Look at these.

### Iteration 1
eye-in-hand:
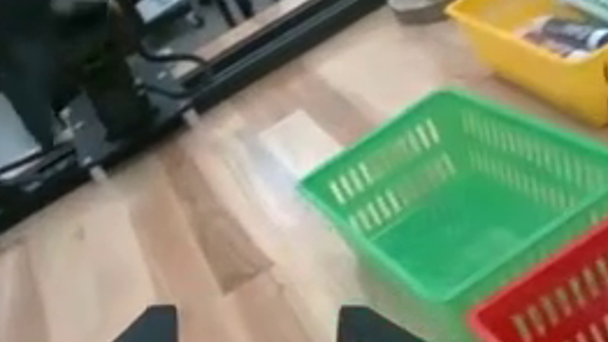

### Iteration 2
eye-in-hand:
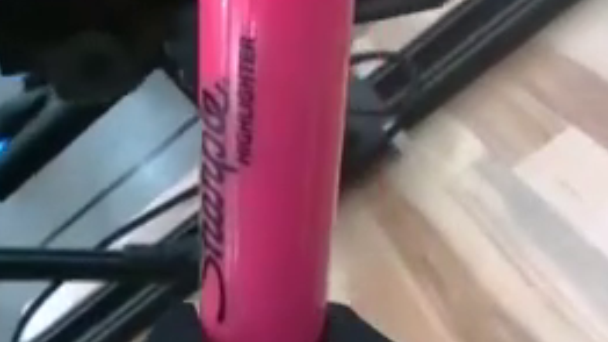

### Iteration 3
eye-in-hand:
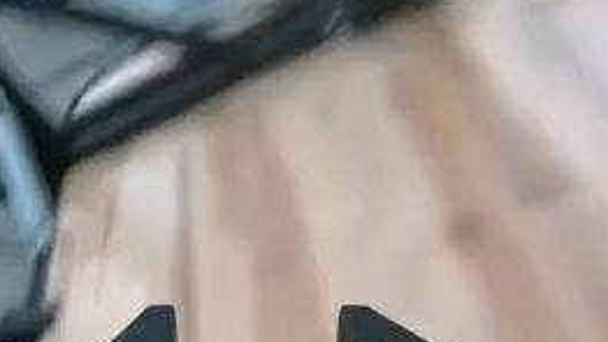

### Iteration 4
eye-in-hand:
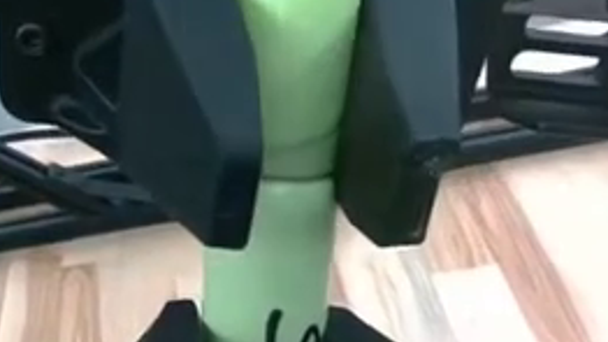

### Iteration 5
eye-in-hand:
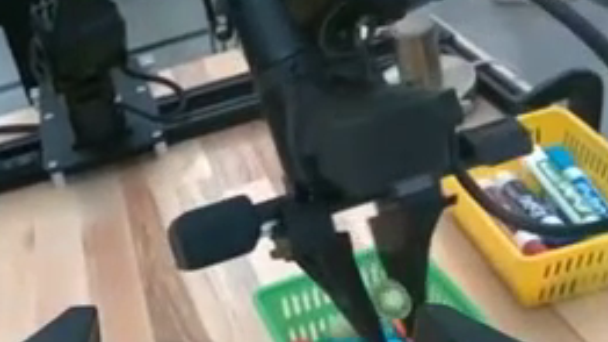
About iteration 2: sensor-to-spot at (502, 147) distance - 51cm
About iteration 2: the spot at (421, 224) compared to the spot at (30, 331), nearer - The spot at (421, 224)
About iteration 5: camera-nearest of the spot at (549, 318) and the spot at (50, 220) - The spot at (549, 318)
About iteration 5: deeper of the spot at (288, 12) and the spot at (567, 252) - The spot at (567, 252)
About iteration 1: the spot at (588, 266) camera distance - 33cm
